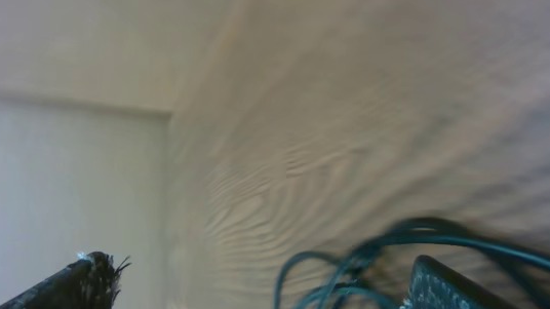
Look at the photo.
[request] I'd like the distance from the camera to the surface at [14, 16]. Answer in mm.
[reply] ~412 millimeters
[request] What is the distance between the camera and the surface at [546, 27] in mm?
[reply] ~114 millimeters
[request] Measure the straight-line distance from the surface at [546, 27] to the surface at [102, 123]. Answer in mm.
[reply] ~772 millimeters
